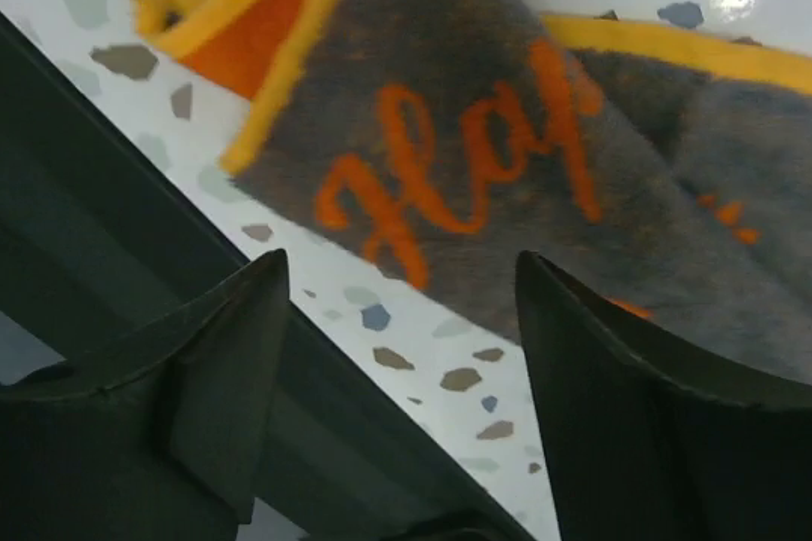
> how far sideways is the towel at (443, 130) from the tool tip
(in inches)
0.5 inches right to line up with the towel at (443, 130).
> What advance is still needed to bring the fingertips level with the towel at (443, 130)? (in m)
Approximately 0.037 metres.
